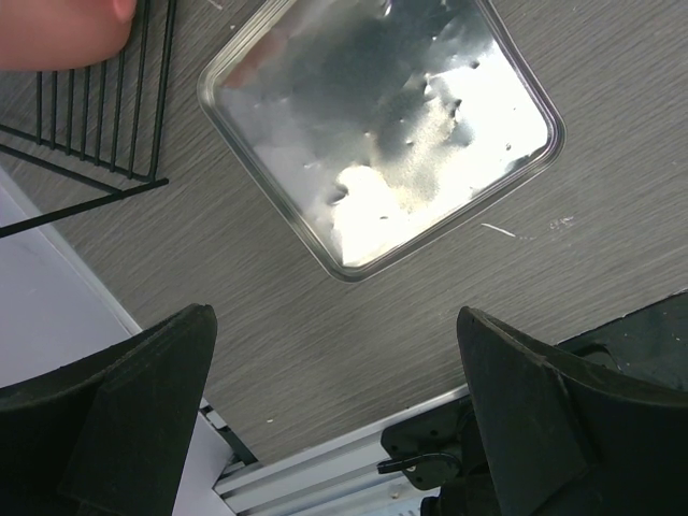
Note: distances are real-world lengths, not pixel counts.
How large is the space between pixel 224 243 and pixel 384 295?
0.136m

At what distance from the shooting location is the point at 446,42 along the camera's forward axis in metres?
0.256

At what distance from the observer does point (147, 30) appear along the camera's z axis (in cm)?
28.8

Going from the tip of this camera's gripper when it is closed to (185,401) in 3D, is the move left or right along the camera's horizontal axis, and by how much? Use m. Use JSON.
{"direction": "left", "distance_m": 0.043}

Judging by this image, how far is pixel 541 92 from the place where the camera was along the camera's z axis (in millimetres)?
254

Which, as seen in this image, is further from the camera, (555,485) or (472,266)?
(472,266)

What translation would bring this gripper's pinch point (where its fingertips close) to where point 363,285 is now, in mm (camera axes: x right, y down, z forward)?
(18, 1, 181)

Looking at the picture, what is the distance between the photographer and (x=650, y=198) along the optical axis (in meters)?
0.263

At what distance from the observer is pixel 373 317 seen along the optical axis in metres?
0.338

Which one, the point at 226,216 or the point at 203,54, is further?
the point at 226,216

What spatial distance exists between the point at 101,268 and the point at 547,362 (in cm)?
39.6

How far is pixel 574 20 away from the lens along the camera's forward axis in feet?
0.781

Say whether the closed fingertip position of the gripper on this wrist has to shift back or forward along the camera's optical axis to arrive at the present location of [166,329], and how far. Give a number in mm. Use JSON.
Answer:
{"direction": "back", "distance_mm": 36}

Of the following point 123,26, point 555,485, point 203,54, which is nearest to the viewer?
point 555,485

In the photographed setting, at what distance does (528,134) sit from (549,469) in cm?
22.9

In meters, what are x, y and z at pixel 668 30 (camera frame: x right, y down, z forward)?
(0.178, -0.127, 0.231)

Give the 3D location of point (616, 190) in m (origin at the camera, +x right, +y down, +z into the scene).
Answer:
(0.173, -0.044, 0.266)

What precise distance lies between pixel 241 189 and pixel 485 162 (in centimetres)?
17.8

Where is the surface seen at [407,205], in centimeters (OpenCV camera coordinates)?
(4.4, -3.8, 29.9)

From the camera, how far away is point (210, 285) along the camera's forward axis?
1.189 feet

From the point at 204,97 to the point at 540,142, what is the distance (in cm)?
23.0

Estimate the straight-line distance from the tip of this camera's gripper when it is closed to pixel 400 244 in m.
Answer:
0.170

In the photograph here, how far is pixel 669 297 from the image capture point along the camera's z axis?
283mm

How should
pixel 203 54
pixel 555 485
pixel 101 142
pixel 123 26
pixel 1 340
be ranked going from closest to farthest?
pixel 555 485 < pixel 123 26 < pixel 203 54 < pixel 101 142 < pixel 1 340

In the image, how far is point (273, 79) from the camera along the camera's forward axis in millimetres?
286

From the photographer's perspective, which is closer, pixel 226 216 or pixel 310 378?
pixel 226 216

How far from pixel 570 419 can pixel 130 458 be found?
8.9 cm
